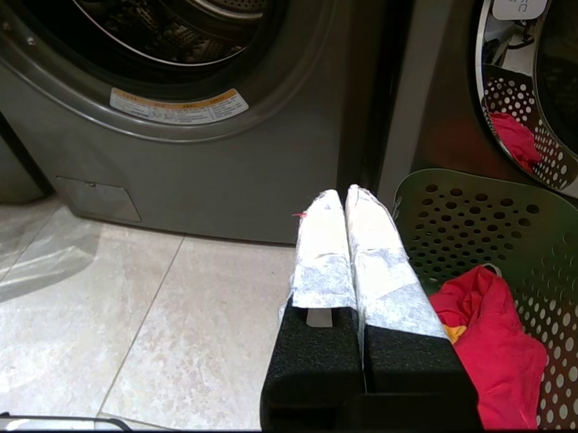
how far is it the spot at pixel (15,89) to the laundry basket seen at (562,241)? About 95.4 centimeters
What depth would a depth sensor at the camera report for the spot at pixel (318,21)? About 55.8 centimeters
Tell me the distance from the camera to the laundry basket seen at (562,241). About 60.5 centimeters
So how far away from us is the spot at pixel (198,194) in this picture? About 83.9 centimeters
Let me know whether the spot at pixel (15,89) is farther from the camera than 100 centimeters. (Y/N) N
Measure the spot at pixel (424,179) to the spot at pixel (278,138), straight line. About 25.6 centimeters
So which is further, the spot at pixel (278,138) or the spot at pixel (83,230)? The spot at pixel (83,230)
